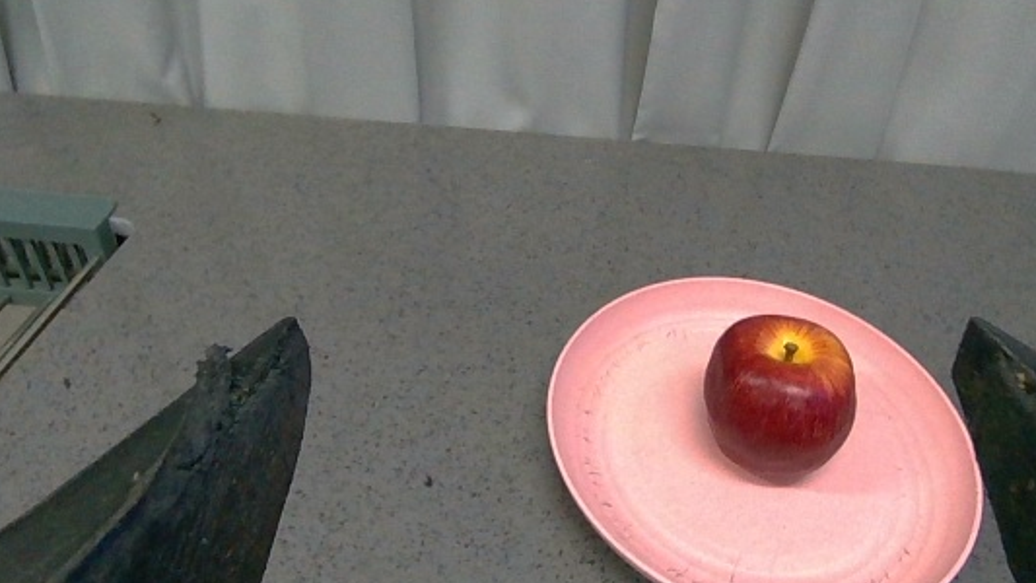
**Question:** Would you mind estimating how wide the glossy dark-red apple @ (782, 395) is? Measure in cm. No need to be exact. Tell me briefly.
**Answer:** In reality, the glossy dark-red apple @ (782, 395) is 7 centimeters wide.

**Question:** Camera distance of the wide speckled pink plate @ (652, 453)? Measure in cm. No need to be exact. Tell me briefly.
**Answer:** From the viewpoint of this photo, the wide speckled pink plate @ (652, 453) is 42 centimeters away.

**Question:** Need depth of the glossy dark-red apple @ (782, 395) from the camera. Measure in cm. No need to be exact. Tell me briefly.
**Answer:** The glossy dark-red apple @ (782, 395) has a depth from the camera of 38 centimeters.

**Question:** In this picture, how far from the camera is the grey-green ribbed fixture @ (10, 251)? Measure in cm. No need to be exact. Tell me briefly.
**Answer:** The grey-green ribbed fixture @ (10, 251) sits 60 centimeters from the camera.

